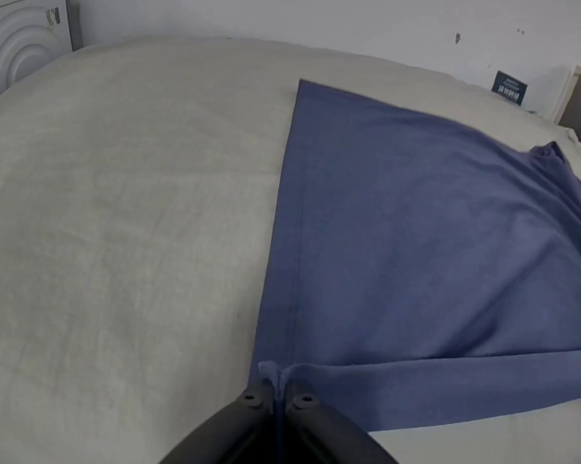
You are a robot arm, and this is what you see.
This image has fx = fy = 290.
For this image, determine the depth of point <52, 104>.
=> Around 38.3cm
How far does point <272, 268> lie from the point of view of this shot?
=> Around 18.1cm
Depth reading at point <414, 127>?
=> Around 37.0cm
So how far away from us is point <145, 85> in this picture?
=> Around 41.8cm
